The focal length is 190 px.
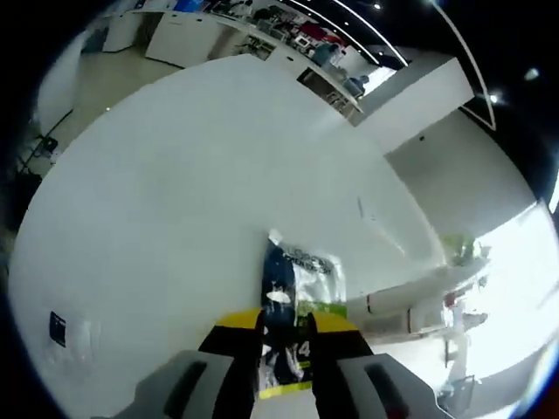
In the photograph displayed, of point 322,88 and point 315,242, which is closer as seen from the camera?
point 315,242

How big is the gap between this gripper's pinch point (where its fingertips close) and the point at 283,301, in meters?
0.040

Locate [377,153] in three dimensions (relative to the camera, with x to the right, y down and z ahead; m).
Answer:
(0.452, -0.378, 0.801)

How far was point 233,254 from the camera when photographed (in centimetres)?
15.9

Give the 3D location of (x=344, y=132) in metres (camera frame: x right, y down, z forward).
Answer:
(0.198, -0.338, 0.568)

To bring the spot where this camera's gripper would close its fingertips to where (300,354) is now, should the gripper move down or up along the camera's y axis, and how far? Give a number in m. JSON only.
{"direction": "down", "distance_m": 0.069}

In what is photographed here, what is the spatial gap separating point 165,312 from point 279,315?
9.6 centimetres

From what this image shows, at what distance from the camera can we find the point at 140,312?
9.1 cm

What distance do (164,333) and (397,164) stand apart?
340.3cm

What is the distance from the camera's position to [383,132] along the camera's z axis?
201.4 cm

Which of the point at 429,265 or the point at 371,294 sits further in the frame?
the point at 429,265

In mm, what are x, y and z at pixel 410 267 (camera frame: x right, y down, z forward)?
(353, 113, 439)

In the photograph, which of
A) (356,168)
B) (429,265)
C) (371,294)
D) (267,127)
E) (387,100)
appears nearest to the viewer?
(371,294)

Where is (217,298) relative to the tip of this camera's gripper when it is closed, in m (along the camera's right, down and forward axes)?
(-0.055, 0.006, 0.009)

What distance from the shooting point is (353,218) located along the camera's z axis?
31.8cm

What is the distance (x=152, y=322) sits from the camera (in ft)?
0.306

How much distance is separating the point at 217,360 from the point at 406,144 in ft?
11.816

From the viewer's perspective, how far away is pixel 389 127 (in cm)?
193.2

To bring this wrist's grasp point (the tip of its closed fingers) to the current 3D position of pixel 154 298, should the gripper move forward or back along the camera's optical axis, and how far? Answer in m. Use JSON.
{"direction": "back", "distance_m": 0.022}

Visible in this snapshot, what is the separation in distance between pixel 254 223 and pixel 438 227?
8.605 feet

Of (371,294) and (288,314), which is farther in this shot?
(371,294)

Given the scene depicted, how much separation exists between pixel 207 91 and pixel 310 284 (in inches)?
13.34

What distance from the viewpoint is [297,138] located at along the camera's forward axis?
32.1 cm

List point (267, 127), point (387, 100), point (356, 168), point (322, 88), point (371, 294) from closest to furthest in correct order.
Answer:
1. point (371, 294)
2. point (267, 127)
3. point (356, 168)
4. point (387, 100)
5. point (322, 88)

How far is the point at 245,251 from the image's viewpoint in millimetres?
167

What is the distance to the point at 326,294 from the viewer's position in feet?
0.666

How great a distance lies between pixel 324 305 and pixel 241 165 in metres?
0.187
